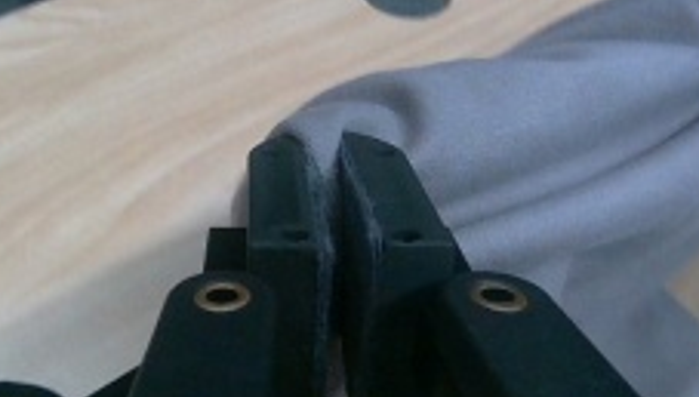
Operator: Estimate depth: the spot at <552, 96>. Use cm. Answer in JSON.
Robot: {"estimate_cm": 12.1}
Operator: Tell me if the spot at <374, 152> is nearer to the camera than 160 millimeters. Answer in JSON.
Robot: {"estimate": true}
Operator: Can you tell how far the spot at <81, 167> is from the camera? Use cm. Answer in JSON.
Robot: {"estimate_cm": 26.3}
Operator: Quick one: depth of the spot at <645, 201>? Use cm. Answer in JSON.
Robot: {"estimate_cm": 13.3}
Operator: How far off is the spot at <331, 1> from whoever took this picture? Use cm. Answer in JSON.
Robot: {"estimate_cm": 33.9}
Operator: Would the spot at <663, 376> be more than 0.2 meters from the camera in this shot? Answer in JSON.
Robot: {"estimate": true}
